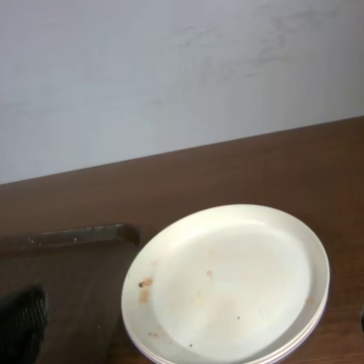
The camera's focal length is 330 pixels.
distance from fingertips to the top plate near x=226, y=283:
0.22 meters.
